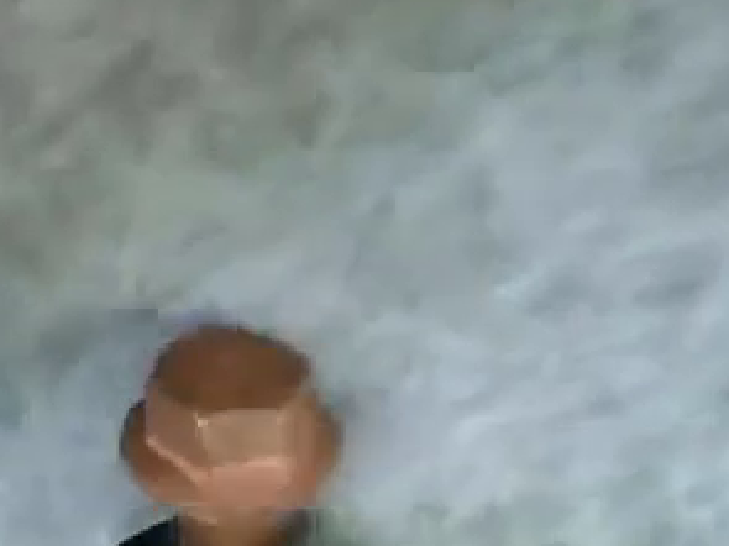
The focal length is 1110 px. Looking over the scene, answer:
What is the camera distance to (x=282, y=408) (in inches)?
4.02

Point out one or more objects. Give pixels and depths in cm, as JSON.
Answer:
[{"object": "copper hex-head bolt", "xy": [231, 443], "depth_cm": 10.0}]

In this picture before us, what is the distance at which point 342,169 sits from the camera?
9.8cm

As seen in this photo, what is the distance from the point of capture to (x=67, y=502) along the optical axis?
11.5 cm

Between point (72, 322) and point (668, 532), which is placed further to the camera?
point (668, 532)

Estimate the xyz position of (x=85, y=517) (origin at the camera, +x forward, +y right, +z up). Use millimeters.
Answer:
(117, -30, -26)

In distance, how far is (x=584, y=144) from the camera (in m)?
0.10

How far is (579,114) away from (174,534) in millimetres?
58

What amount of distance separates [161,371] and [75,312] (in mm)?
10

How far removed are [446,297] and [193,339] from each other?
0.079ft

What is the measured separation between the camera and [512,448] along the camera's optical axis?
0.12m

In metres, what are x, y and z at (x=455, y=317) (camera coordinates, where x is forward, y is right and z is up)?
(0.108, 0.009, -0.004)

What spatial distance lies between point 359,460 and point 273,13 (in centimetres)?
4.9

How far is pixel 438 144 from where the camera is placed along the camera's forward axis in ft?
0.32

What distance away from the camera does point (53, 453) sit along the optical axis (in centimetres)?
11.1

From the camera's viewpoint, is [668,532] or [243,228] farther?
[668,532]

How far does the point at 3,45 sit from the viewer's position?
88 millimetres
